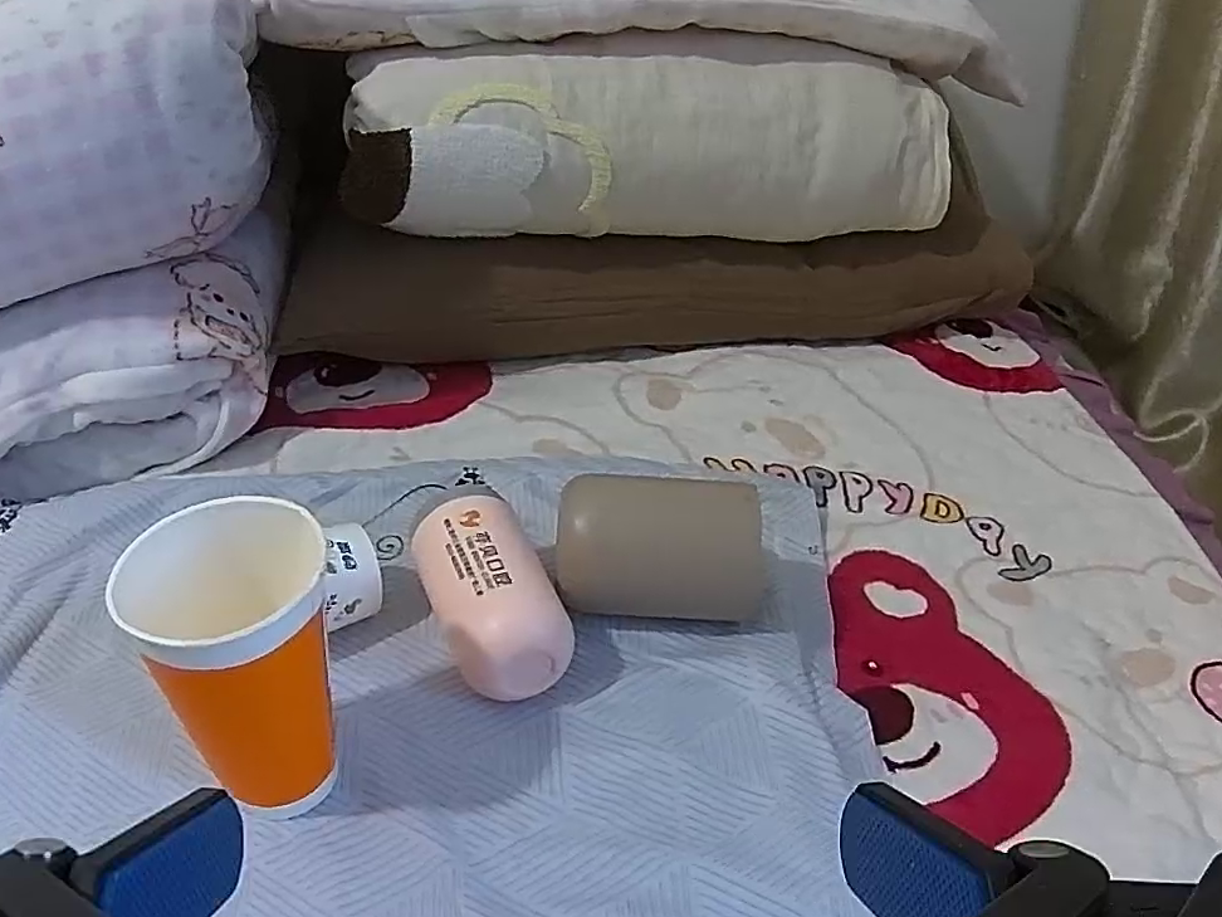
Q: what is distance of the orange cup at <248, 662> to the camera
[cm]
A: 32.8 centimeters.
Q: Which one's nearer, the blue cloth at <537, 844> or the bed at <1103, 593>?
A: The blue cloth.
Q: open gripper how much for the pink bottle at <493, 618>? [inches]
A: 2.4 inches.
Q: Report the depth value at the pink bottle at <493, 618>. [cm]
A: 43.6 centimeters.
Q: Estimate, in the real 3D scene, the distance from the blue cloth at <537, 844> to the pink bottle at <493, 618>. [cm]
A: 10.7 centimeters.
